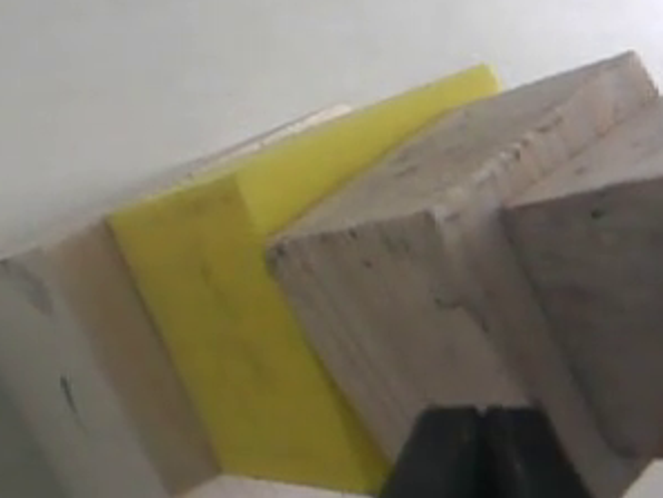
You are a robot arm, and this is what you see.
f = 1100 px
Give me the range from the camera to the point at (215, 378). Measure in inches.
About 8.6 in
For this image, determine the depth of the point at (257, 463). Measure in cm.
About 21.9 cm
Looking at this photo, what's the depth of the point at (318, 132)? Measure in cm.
About 19.2 cm
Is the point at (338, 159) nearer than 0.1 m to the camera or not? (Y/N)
N
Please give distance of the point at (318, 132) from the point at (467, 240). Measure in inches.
About 2.3 in
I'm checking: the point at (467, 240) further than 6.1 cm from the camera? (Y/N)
Y
